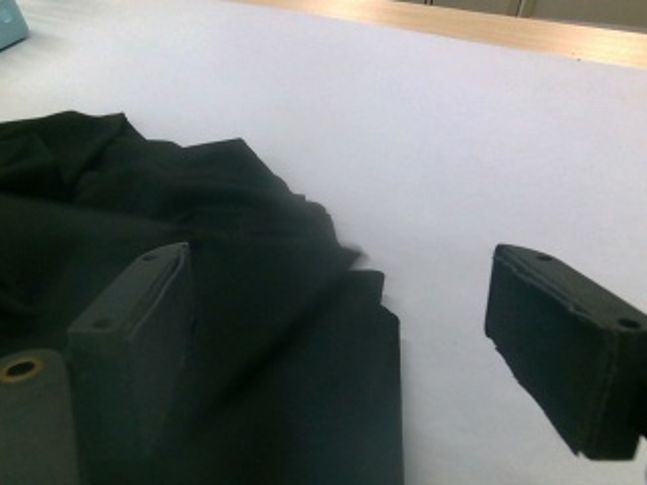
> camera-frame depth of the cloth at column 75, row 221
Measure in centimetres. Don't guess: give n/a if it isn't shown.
The depth is 20.7 cm.
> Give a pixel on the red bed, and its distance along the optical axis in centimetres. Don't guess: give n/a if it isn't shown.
n/a
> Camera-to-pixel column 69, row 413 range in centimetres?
The camera is 5.3 cm from pixel column 69, row 413.
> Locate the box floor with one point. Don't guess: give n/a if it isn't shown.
n/a
